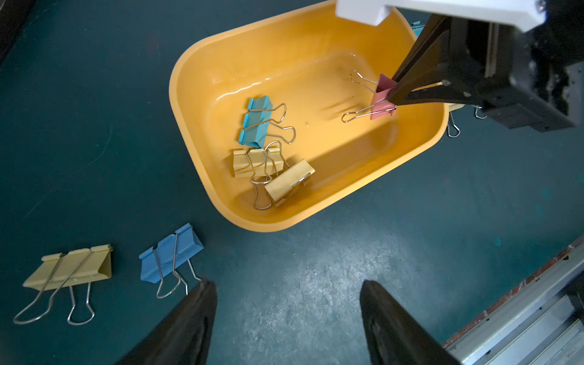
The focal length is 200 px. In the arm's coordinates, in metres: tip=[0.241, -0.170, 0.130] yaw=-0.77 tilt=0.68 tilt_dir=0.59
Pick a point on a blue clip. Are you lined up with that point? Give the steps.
Blue clip: at (170, 257)
Spot straight below the gripper: (269, 252)
Error right in the image ≈ -0.091 m
Error up in the image ≈ 0.001 m
Image right, in the arm's axes = (cos(yaw), sin(yaw)) = (cos(-0.77), sin(-0.77)) = (0.718, -0.696)
Image up, in the arm's axes = (-sin(yaw), cos(yaw)) = (0.696, 0.718)
Move = error right × image right + error up × image up = -0.091 × (0.718, -0.696) + 0.001 × (0.696, 0.718) = (-0.065, 0.064) m
Goal = tip + move = (0.241, -0.170) + (-0.065, 0.064) = (0.176, -0.106) m
Length of the move = √((-0.065)² + 0.064²) = 0.091 m
Lined up (within 0.02 m)? 0.091 ≥ 0.02, so no
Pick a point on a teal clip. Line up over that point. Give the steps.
Teal clip: at (255, 122)
Spot straight below the gripper: (269, 252)
Error right in the image ≈ -0.018 m
Error up in the image ≈ 0.129 m
Image right, in the arm's axes = (cos(yaw), sin(yaw)) = (cos(-0.77), sin(-0.77)) = (0.718, -0.696)
Image up, in the arm's axes = (-sin(yaw), cos(yaw)) = (0.696, 0.718)
Move = error right × image right + error up × image up = -0.018 × (0.718, -0.696) + 0.129 × (0.696, 0.718) = (0.077, 0.105) m
Goal = tip + move = (0.241, -0.170) + (0.077, 0.105) = (0.318, -0.065) m
Length of the move = √(0.077² + 0.105²) = 0.130 m
Lined up already (within 0.02 m)? 0.130 ≥ 0.02, so no
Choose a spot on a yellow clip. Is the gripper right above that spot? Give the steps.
Yellow clip: at (73, 268)
Spot straight below the gripper: (269, 252)
Error right in the image ≈ -0.168 m
Error up in the image ≈ -0.007 m
Image right, in the arm's axes = (cos(yaw), sin(yaw)) = (cos(-0.77), sin(-0.77)) = (0.718, -0.696)
Image up, in the arm's axes = (-sin(yaw), cos(yaw)) = (0.696, 0.718)
Move = error right × image right + error up × image up = -0.168 × (0.718, -0.696) + (-0.007) × (0.696, 0.718) = (-0.125, 0.112) m
Goal = tip + move = (0.241, -0.170) + (-0.125, 0.112) = (0.116, -0.058) m
Length of the move = √((-0.125)² + 0.112²) = 0.168 m
Lined up (within 0.02 m)? 0.168 ≥ 0.02, so no
